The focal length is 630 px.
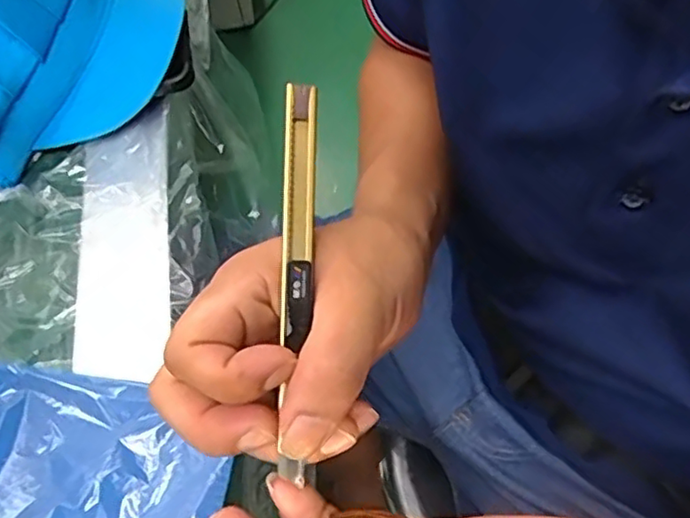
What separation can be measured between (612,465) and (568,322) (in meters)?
0.092

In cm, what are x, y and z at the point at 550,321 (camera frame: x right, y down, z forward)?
(9.8, 3.0, 30.1)

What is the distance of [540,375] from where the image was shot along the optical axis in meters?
0.328

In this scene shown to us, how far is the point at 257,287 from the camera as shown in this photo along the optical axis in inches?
8.67

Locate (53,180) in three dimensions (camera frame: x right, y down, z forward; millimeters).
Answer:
(-166, -45, 359)

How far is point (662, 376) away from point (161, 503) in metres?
0.215

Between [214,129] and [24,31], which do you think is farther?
[214,129]

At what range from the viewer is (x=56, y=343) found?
30.8cm

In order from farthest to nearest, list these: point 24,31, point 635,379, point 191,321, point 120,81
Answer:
1. point 120,81
2. point 24,31
3. point 635,379
4. point 191,321

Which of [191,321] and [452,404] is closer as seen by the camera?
[191,321]

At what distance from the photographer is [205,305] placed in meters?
0.215

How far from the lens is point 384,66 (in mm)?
370

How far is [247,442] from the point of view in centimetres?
21.1

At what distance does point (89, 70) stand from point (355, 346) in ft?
0.848

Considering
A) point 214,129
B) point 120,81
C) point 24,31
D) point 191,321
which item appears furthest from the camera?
point 214,129

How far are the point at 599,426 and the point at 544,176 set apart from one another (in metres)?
0.141

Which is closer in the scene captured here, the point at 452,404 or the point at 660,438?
the point at 660,438

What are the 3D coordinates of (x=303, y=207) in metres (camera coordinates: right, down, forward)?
(-0.015, -0.019, 0.227)

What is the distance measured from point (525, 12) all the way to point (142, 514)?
0.817 feet

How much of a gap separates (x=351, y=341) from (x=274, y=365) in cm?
2.7

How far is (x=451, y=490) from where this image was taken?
17.84 inches

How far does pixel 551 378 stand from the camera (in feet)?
1.055

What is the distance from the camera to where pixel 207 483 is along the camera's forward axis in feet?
0.865
